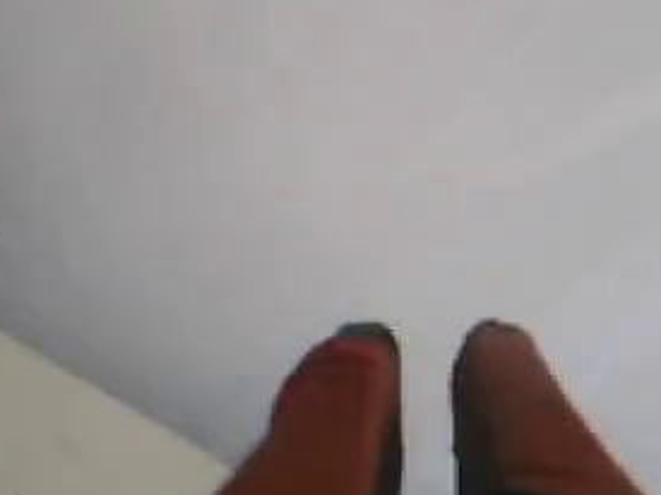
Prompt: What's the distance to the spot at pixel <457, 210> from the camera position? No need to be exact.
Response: The spot at pixel <457, 210> sits about 1210 millimeters away.

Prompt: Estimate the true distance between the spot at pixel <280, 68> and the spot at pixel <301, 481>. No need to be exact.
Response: Roughly 933 millimeters in a straight line.

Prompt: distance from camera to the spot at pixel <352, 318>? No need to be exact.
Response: Depth: 1246 millimeters.

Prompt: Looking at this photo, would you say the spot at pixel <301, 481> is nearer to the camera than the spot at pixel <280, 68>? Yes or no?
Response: Yes.

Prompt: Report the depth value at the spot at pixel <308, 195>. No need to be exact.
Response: 1112 millimeters, roughly.

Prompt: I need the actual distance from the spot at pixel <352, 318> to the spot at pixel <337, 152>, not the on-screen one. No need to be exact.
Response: About 221 millimeters, straight-line.

